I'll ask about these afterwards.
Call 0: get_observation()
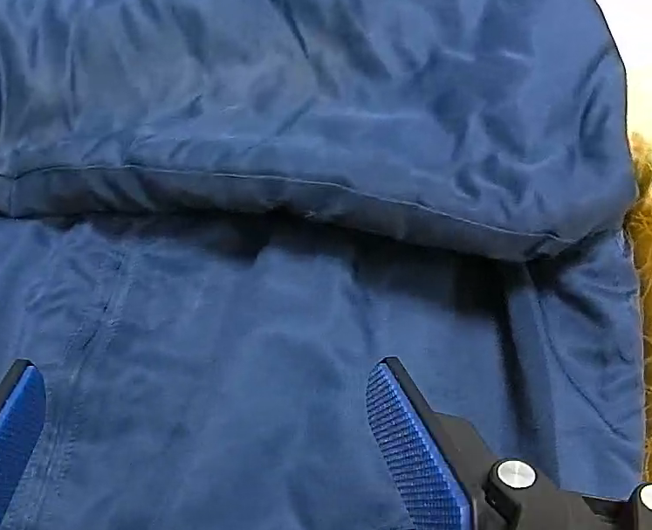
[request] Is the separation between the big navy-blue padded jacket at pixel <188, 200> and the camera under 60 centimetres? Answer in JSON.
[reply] {"result": true}
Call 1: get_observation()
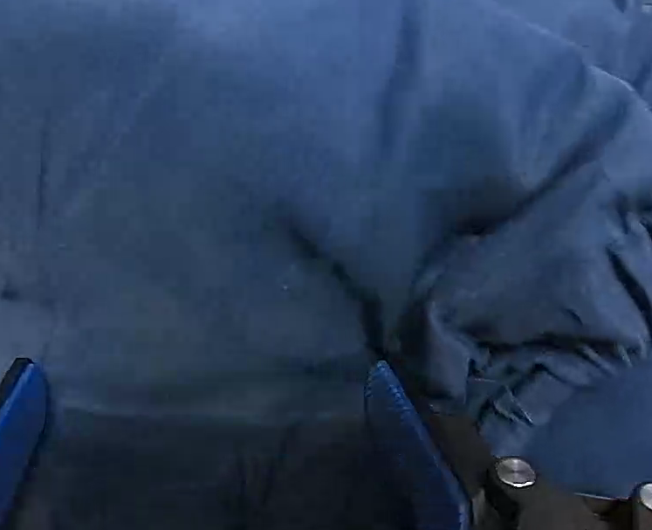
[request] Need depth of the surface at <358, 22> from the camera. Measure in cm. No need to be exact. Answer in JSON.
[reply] {"result_cm": 10}
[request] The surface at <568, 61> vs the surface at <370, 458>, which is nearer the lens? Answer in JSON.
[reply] {"result": "surface at <568, 61>"}
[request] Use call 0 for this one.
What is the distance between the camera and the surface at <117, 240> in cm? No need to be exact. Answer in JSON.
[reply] {"result_cm": 26}
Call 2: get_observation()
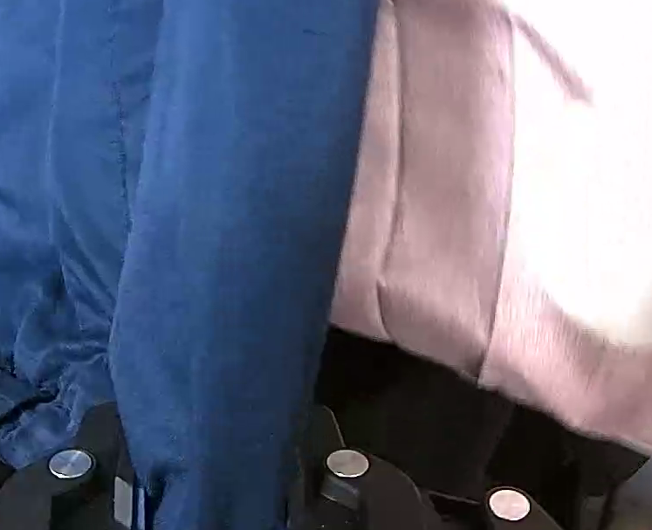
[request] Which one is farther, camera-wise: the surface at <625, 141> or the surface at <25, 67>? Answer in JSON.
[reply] {"result": "surface at <25, 67>"}
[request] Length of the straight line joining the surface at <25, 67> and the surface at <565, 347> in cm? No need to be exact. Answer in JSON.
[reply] {"result_cm": 22}
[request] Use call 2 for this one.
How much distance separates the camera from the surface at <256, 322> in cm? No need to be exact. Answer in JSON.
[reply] {"result_cm": 8}
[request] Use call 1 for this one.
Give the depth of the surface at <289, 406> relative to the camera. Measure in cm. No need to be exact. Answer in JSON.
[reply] {"result_cm": 12}
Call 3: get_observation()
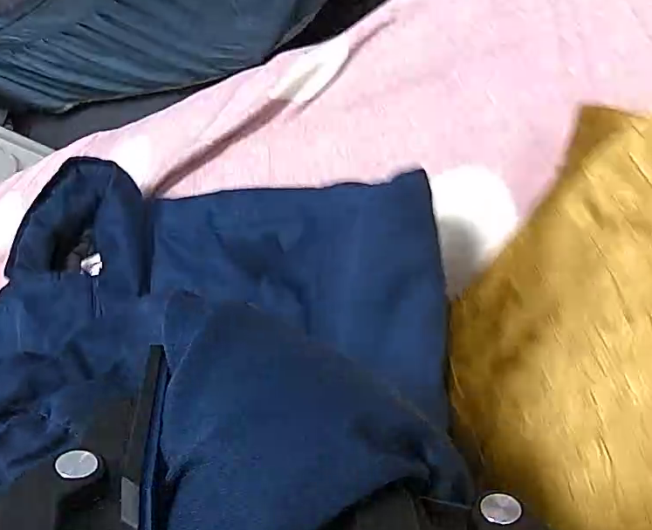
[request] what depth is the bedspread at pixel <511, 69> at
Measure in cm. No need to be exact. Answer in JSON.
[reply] {"result_cm": 29}
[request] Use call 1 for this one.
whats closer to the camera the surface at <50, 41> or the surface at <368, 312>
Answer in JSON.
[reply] {"result": "surface at <50, 41>"}
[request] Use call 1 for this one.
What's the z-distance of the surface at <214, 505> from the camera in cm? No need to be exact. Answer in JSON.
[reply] {"result_cm": 12}
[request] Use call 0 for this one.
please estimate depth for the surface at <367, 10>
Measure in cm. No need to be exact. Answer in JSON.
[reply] {"result_cm": 27}
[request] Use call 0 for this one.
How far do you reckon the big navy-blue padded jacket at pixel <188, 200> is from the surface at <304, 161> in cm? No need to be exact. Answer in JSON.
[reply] {"result_cm": 6}
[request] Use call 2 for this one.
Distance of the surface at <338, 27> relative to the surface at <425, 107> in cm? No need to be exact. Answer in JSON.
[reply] {"result_cm": 8}
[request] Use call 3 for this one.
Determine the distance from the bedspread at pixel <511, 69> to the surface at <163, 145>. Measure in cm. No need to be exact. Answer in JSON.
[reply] {"result_cm": 29}
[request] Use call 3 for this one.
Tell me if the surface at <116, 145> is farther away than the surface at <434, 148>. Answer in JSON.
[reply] {"result": true}
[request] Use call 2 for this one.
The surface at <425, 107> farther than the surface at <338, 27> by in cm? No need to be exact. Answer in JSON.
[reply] {"result_cm": 7}
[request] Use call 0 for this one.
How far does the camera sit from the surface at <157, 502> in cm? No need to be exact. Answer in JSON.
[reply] {"result_cm": 21}
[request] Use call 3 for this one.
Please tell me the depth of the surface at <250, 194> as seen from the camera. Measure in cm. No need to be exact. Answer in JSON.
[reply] {"result_cm": 31}
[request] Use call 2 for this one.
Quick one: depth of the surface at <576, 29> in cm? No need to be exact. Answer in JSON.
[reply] {"result_cm": 13}
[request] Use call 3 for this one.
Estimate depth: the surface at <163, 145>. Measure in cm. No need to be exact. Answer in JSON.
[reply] {"result_cm": 43}
